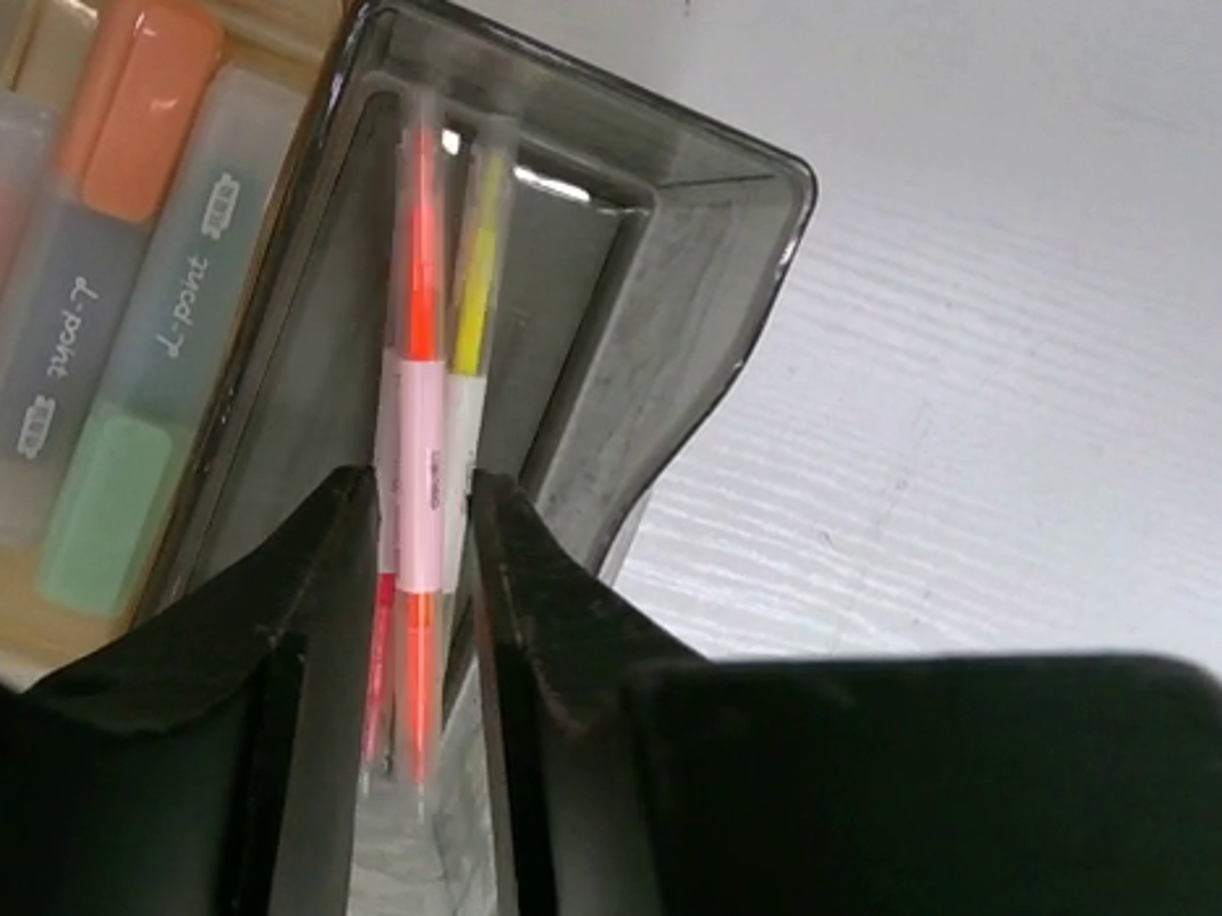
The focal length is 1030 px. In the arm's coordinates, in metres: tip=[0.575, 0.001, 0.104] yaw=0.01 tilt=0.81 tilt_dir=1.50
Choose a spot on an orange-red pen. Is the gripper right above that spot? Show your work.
Orange-red pen: pixel (414, 260)
Going straight down, the gripper lands at: (409, 437)
Error right in the picture ≈ 0.001 m
Error up in the picture ≈ 0.036 m
Picture right, in the arm's axes = (cos(yaw), sin(yaw)) = (cos(0.01), sin(0.01)) = (1.000, 0.010)
Picture up, in the arm's axes = (-sin(yaw), cos(yaw)) = (-0.010, 1.000)
Move = error right · picture right + error up · picture up = 0.001 · (1.000, 0.010) + 0.036 · (-0.010, 1.000) = (0.001, 0.036) m
Goal = tip + move = (0.575, 0.001) + (0.001, 0.036) = (0.576, 0.037) m
Distance to move = √(0.001² + 0.036²) = 0.036 m
Lined up (within 0.02 m)? 0.036 ≥ 0.02, so no
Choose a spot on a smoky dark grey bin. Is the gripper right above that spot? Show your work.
Smoky dark grey bin: pixel (718, 273)
Going straight down, the gripper lands at: (409, 437)
Error right in the picture ≈ 0.055 m
Error up in the picture ≈ 0.032 m
Picture right, in the arm's axes = (cos(yaw), sin(yaw)) = (cos(0.01), sin(0.01)) = (1.000, 0.010)
Picture up, in the arm's axes = (-sin(yaw), cos(yaw)) = (-0.010, 1.000)
Move = error right · picture right + error up · picture up = 0.055 · (1.000, 0.010) + 0.032 · (-0.010, 1.000) = (0.055, 0.033) m
Goal = tip + move = (0.575, 0.001) + (0.055, 0.033) = (0.630, 0.034) m
Distance to move = √(0.055² + 0.033²) = 0.064 m
Lined up (within 0.02 m)? 0.064 ≥ 0.02, so no
